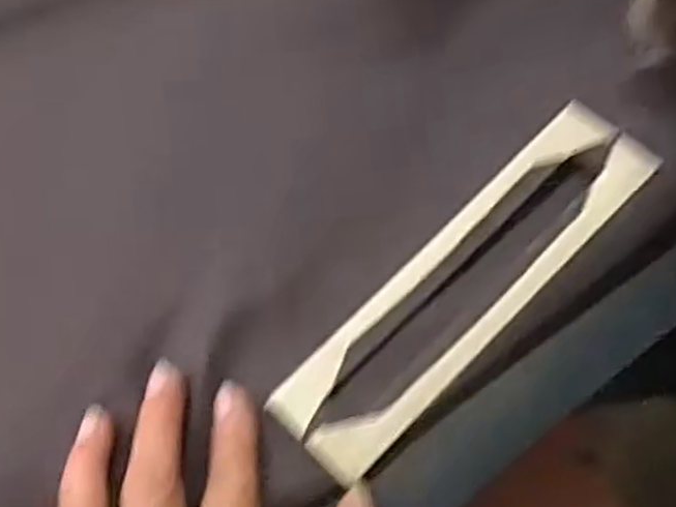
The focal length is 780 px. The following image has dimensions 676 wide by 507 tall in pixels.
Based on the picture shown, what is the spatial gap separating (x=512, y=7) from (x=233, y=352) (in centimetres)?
17.4

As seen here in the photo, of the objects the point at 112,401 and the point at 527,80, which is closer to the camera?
the point at 112,401

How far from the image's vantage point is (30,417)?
0.273m

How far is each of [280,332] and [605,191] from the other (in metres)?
0.128

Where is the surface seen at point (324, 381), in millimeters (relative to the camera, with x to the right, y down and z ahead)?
(-5, 44, 271)

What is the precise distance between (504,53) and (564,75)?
2.5cm

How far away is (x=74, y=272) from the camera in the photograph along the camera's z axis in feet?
0.951

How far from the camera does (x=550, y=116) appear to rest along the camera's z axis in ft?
0.982

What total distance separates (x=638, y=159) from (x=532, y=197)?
1.56 inches

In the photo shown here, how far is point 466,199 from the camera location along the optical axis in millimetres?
296

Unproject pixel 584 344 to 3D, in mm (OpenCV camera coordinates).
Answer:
(87, 32, 278)

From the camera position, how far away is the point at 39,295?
0.288 meters

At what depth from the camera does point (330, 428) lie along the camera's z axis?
263 millimetres

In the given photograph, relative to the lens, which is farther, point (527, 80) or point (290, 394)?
point (527, 80)

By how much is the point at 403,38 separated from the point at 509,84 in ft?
0.156

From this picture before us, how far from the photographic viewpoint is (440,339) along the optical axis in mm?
276

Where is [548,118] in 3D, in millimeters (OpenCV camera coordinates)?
(80, -52, 299)

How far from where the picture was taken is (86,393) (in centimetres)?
27.2

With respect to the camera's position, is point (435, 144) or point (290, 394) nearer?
point (290, 394)

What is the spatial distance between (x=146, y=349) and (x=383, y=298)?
0.282ft

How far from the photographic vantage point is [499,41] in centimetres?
31.1
